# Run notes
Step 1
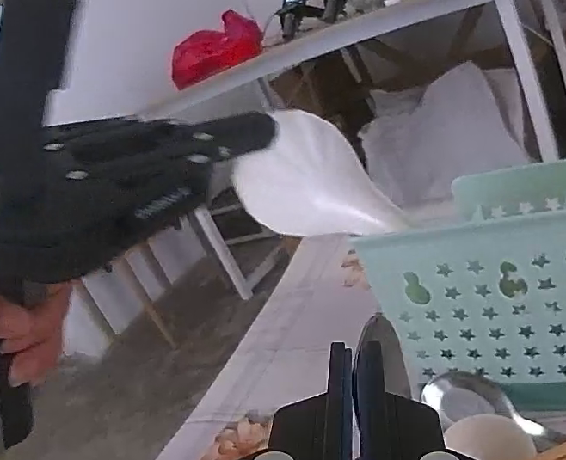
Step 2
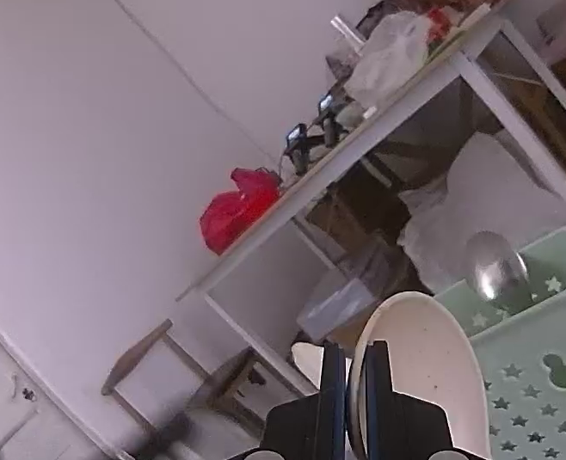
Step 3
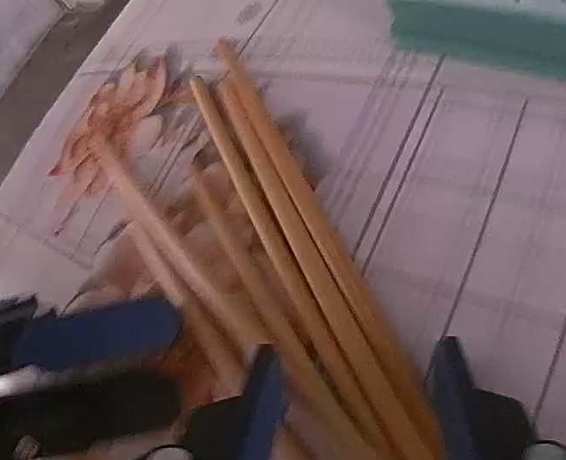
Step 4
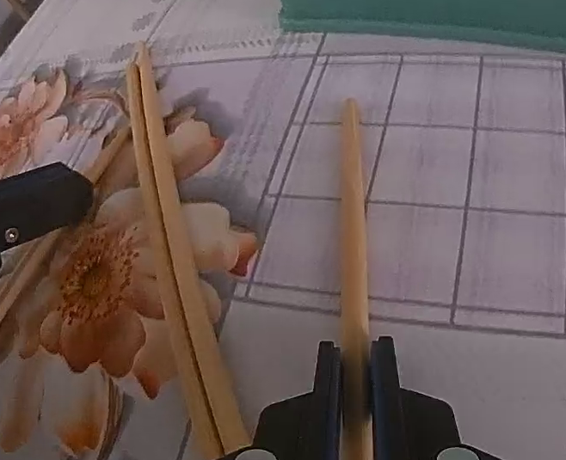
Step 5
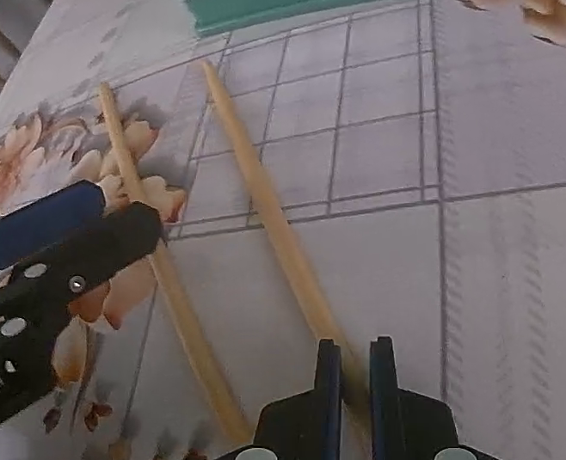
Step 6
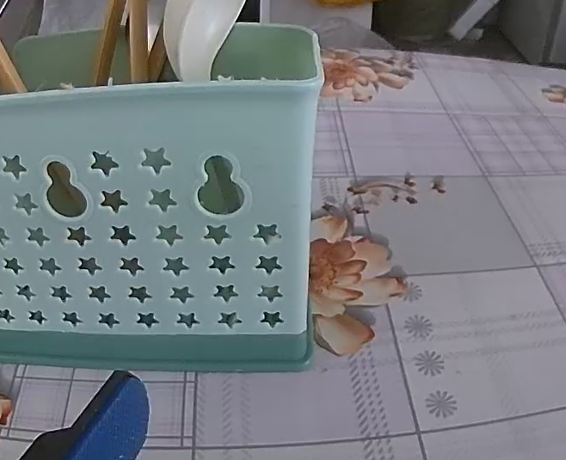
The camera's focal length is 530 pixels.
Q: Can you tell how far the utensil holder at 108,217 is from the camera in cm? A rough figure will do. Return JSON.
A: {"value_cm": 19}
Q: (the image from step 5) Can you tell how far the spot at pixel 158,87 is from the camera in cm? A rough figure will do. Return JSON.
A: {"value_cm": 25}
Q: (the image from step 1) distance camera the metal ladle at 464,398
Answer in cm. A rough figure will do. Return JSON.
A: {"value_cm": 30}
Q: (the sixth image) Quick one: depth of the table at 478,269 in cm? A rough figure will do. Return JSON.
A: {"value_cm": 29}
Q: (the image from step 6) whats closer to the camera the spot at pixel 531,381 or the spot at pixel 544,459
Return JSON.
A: {"value": "spot at pixel 544,459"}
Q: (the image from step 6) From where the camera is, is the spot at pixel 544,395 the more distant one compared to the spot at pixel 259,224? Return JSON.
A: {"value": true}
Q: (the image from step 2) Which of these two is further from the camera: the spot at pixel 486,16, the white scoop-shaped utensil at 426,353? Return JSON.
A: {"value": "spot at pixel 486,16"}
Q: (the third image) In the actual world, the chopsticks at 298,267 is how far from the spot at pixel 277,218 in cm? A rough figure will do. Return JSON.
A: {"value_cm": 2}
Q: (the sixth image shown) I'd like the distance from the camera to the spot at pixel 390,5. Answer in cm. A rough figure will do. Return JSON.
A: {"value_cm": 169}
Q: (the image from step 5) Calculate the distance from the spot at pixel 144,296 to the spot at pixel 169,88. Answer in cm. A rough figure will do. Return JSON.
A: {"value_cm": 11}
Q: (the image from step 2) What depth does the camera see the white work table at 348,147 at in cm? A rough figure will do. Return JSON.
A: {"value_cm": 109}
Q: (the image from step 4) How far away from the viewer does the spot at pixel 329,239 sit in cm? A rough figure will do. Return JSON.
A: {"value_cm": 15}
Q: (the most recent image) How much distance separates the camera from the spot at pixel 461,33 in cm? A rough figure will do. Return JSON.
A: {"value_cm": 187}
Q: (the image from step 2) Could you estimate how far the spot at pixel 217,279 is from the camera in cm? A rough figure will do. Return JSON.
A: {"value_cm": 156}
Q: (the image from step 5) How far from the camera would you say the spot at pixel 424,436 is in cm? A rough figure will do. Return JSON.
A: {"value_cm": 9}
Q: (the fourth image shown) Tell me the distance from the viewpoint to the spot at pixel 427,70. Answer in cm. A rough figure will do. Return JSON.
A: {"value_cm": 17}
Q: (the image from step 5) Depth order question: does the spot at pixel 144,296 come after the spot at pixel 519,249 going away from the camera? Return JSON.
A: {"value": true}
